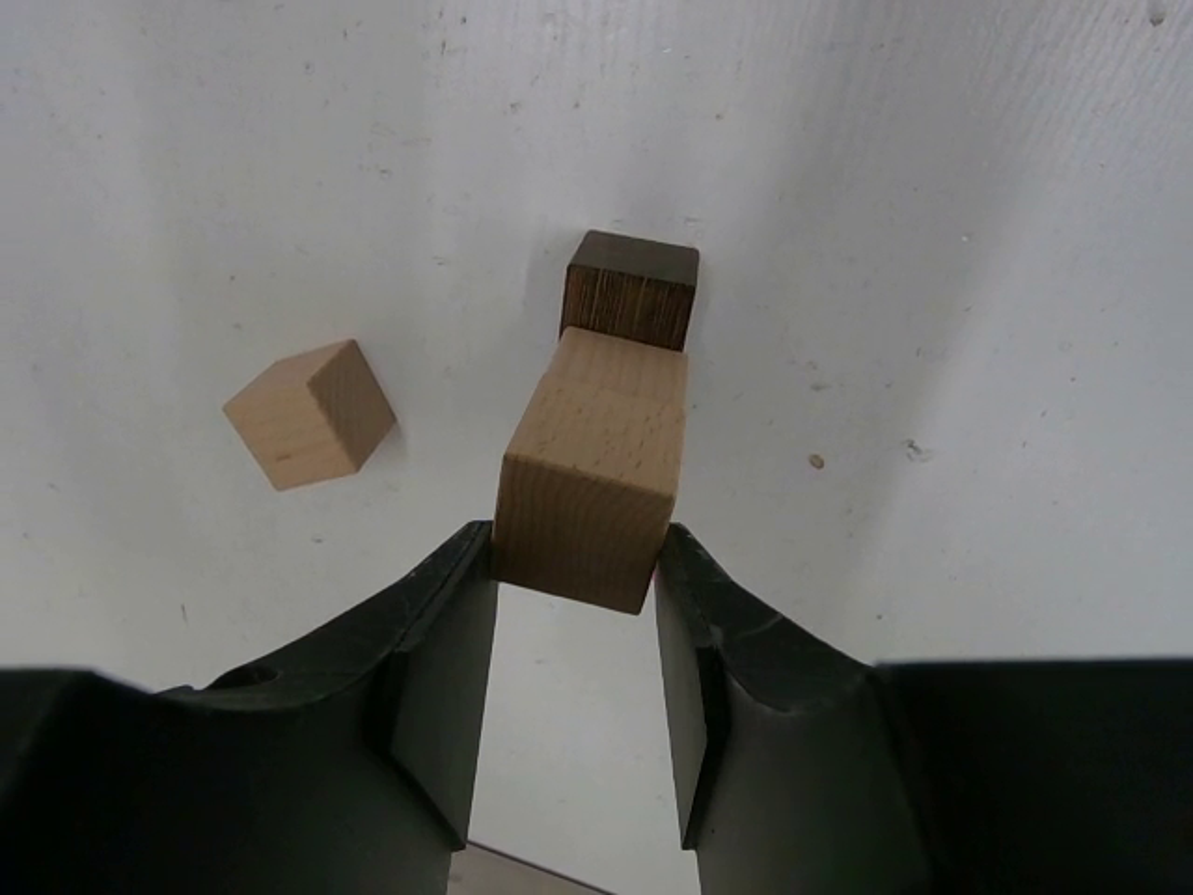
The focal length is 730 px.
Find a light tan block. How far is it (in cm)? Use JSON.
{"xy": [589, 467], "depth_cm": 12.5}
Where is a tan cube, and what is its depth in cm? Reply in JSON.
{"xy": [312, 418], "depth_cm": 19.5}
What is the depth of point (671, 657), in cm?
11.0
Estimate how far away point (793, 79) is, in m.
0.163
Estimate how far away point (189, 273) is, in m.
0.210
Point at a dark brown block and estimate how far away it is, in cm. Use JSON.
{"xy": [630, 288], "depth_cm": 16.4}
